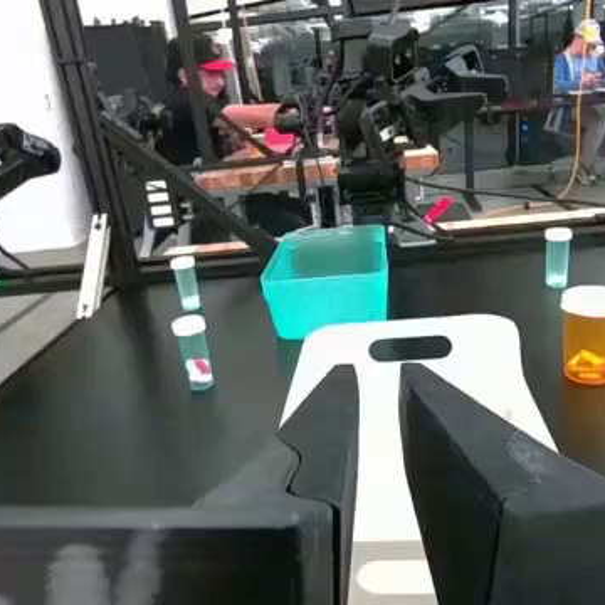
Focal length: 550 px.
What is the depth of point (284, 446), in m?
0.072
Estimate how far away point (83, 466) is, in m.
0.394
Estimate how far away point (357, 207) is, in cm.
73.2
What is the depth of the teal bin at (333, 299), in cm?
51.9
